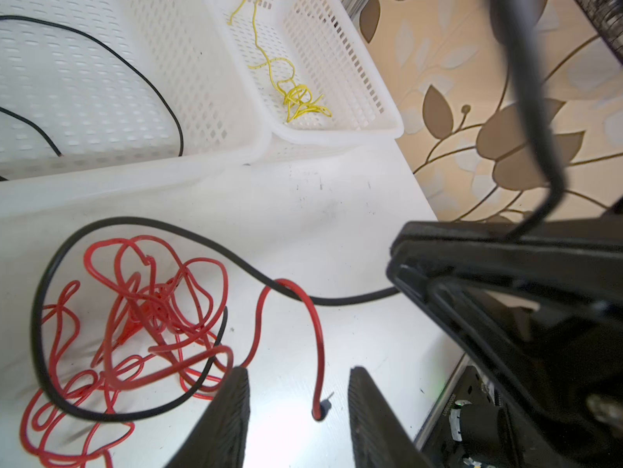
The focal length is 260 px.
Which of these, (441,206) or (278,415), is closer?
(278,415)

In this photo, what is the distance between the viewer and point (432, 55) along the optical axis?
0.57 m

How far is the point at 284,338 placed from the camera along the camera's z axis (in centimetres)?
28.2

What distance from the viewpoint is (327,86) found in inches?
17.54

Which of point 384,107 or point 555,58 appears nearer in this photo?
point 384,107

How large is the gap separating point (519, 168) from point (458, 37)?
269mm

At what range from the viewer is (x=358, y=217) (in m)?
0.43

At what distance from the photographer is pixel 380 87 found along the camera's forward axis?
400 mm

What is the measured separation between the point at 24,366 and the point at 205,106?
0.788ft

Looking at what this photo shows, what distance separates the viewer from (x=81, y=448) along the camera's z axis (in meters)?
0.17

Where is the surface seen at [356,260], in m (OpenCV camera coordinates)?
(0.064, 0.037, 0.387)

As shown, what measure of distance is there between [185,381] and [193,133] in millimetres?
227

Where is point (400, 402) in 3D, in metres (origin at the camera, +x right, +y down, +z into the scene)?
(0.114, 0.203, 0.343)

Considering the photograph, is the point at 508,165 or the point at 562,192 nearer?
the point at 562,192

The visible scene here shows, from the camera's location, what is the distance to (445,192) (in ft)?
2.02

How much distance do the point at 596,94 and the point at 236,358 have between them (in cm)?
63.5

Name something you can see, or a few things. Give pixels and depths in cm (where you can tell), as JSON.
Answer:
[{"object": "counter", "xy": [331, 210], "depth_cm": 39.5}, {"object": "yellow cable", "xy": [301, 99]}, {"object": "black cable", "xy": [153, 224]}, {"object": "tangled red cables", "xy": [153, 316]}]

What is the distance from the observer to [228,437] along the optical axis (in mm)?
68
